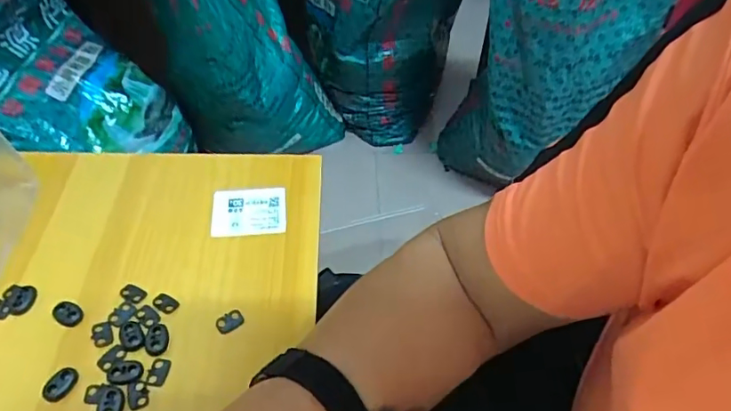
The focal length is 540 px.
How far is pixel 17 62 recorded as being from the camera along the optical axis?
2.848 ft

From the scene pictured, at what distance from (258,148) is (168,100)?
0.667ft

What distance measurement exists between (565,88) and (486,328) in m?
0.636

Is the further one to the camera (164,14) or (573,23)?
(164,14)

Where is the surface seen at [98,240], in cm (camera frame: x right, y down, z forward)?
(-20.6, 2.7, 41.6)

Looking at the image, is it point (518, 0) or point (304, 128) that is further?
point (304, 128)

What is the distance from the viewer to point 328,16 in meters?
1.058

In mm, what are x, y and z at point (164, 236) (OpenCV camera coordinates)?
(-163, 25, 438)

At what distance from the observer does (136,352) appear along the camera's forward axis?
14.13 inches

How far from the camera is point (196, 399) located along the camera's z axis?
1.114 feet

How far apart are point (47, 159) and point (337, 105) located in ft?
2.605

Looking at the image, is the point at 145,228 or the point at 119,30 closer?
the point at 145,228

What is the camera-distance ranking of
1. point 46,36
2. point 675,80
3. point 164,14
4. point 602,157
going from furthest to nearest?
point 46,36, point 164,14, point 602,157, point 675,80

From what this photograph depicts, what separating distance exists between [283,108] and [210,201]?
628mm

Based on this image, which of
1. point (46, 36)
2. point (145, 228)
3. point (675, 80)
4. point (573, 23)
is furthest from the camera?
point (46, 36)

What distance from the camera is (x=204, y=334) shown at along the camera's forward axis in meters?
0.374

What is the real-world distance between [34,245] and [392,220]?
24.39 inches

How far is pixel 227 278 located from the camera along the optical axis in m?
0.416

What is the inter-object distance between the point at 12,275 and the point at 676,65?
16.93 inches

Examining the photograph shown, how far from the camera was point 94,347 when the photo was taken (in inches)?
14.23

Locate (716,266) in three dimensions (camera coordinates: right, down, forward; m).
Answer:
(0.126, 0.022, 0.194)

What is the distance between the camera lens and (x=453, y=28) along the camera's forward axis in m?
1.135

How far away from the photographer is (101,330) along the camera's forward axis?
369mm
